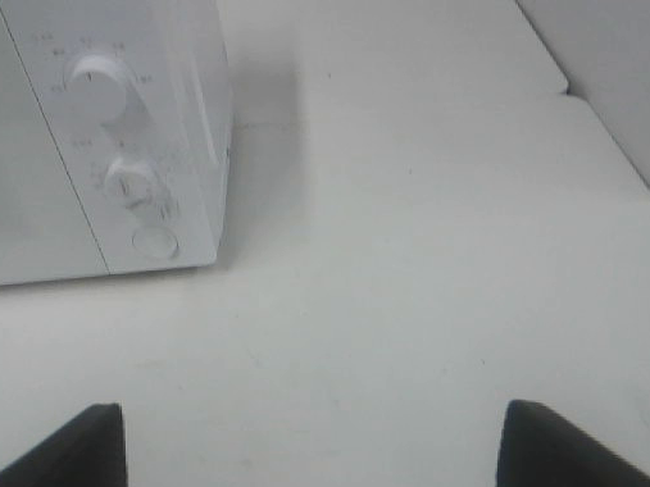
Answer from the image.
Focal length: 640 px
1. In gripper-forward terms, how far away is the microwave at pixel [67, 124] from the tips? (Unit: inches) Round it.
14
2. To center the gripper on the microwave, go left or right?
left
